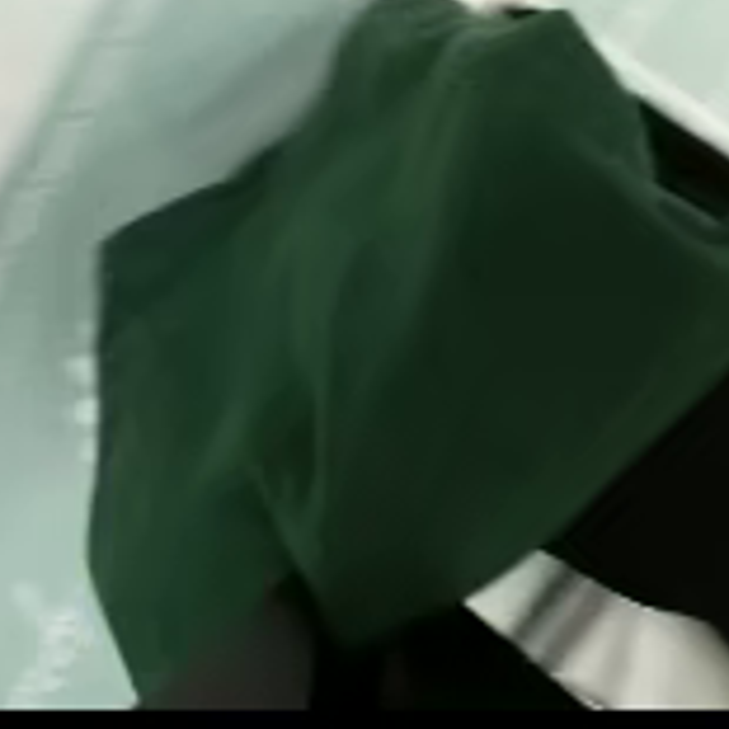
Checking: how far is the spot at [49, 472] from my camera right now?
It's roughly 21.0 in from the lens.

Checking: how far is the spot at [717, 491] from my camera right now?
It's roughly 17.8 in from the lens.

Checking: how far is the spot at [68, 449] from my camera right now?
It's roughly 20.9 in from the lens.

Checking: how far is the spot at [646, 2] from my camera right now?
It's roughly 18.3 in from the lens.

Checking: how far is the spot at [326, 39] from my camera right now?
It's roughly 18.9 in from the lens.

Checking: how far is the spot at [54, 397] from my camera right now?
It's roughly 20.7 in from the lens.

